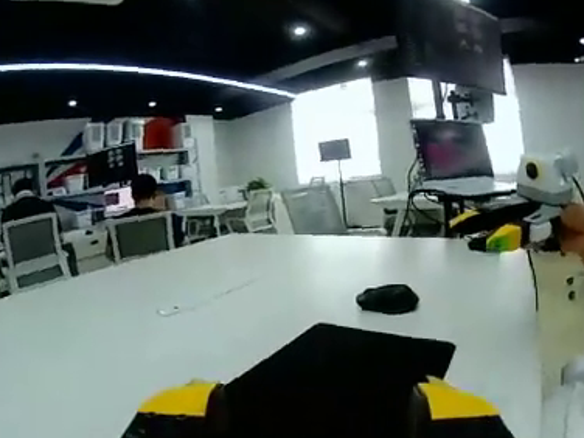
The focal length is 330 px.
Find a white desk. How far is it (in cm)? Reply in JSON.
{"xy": [48, 350], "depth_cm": 37.5}
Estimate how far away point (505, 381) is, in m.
0.273
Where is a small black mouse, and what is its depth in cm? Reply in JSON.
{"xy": [389, 298], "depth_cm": 48.9}
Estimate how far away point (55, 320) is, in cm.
49.7
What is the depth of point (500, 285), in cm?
53.3
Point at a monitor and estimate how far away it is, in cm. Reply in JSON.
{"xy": [452, 148], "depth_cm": 107.8}
